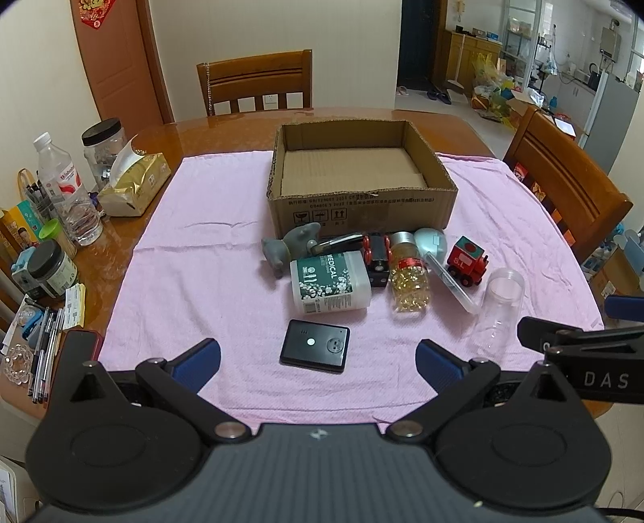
Q: In this picture, how far from the camera is the point at (x=219, y=141), in m? No need to be exact. Number only.
A: 0.63
Q: please estimate depth for the point at (x=108, y=264)
Give it in m. No need to be exact. Number only.
A: 0.40
Q: Is it the case that the point at (x=207, y=362) lies farther from the camera than the point at (x=290, y=174)? Answer yes or no.
A: no
Q: Of the point at (x=429, y=60) and the point at (x=327, y=285), which sits deeper in the scene?
A: point at (x=429, y=60)
Q: Could you estimate how far the point at (x=481, y=36) is from the camera, in m? No need to be exact. Number only.
A: 2.45
